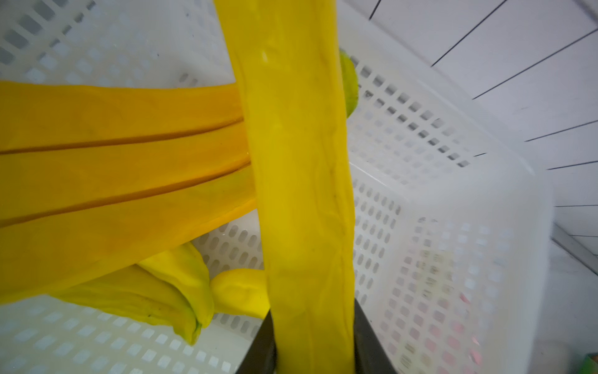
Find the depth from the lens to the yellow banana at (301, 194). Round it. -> 0.06 metres.
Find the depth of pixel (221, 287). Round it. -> 0.16 metres.
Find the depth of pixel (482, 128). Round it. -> 0.16 metres.
